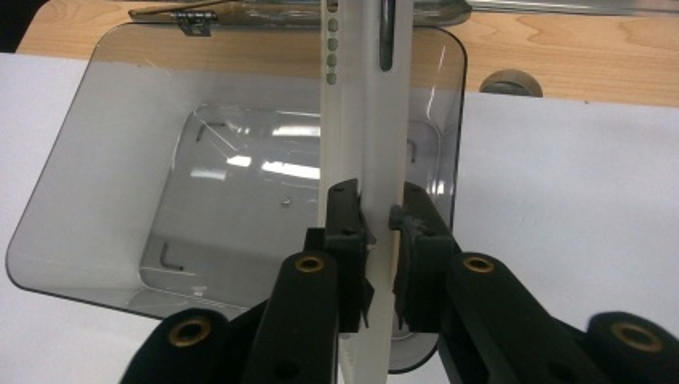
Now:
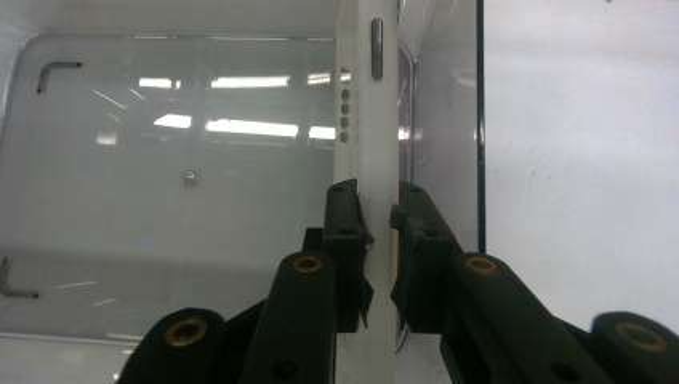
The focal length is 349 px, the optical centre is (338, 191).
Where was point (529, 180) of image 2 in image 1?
[519, 222]
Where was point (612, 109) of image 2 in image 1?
[586, 177]
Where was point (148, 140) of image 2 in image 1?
[260, 173]
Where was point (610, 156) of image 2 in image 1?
[583, 210]
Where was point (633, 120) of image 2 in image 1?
[601, 186]
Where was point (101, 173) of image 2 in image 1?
[229, 194]
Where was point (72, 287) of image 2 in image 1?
[203, 265]
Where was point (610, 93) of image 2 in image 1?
[585, 166]
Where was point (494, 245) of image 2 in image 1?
hidden
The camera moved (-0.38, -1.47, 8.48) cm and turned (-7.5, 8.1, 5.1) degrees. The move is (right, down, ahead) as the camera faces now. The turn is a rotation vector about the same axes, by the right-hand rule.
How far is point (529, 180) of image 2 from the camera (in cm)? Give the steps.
Match in image 1: (519, 222)
Lens distortion: small
Corrected for the turn = (519, 222) rotated by (7.5, -8.1, -5.1) degrees = (460, 163)
Disparity in x = 460 - 529 = -69 px
Pixels from centre = 460 - 338 = 122 px
Depth = (focal length * move right - pixels from centre * move ahead) / disparity = (349 * (-0.38) - 122 * 8.48) / (-69) = (-132.62 - 1034.56) / (-69) = -1167.18 / (-69) = 16.9 cm
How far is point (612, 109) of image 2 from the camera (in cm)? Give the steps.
Match in image 1: (586, 177)
Lens distortion: small
Corrected for the turn = (586, 177) rotated by (7.5, -8.1, -5.1) degrees = (518, 115)
Disparity in x = 518 - 612 = -94 px
Pixels from centre = 518 - 338 = 180 px
Depth = (focal length * move right - pixels from centre * move ahead) / disparity = (349 * (-0.38) - 180 * 8.48) / (-94) = (-132.62 - 1526.4) / (-94) = -1659.02 / (-94) = 17.6 cm
